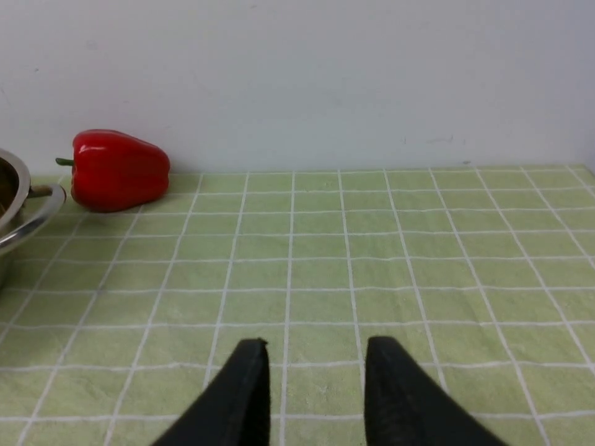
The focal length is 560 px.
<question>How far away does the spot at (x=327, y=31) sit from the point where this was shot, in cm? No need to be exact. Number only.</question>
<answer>52</answer>
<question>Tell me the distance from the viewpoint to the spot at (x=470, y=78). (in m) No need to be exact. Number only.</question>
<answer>0.55</answer>
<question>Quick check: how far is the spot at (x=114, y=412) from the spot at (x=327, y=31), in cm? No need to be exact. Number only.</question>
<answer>37</answer>
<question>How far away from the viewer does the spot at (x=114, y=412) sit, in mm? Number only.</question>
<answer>325</answer>
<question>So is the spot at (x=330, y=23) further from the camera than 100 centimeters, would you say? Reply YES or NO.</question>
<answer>NO</answer>
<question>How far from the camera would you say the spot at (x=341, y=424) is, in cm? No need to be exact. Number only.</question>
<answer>31</answer>
